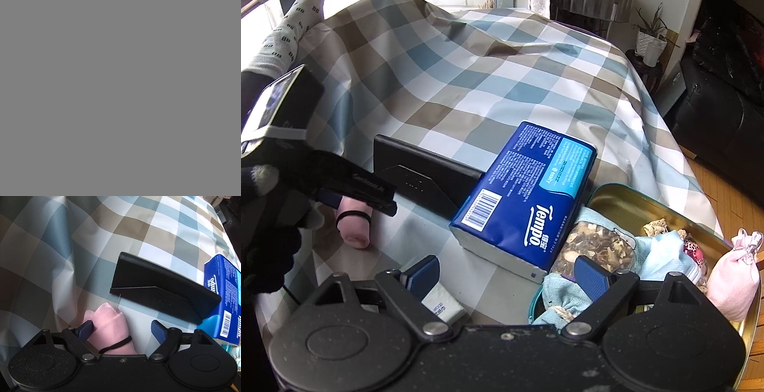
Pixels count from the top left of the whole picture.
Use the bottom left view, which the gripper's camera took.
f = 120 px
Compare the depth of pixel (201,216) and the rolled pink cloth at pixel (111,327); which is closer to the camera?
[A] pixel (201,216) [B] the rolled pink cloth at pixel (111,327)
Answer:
[B]
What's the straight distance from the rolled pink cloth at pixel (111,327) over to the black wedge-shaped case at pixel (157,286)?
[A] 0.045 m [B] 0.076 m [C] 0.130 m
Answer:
[B]
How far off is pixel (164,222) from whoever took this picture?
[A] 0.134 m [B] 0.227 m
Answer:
[B]
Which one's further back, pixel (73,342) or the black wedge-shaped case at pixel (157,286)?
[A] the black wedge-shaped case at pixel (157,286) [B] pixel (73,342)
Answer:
[A]
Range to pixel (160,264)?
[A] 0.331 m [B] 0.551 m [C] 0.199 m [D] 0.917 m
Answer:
[C]
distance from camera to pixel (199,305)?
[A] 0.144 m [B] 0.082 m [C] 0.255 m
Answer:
[A]
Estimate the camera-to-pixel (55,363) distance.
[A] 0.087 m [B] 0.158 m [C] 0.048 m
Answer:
[C]
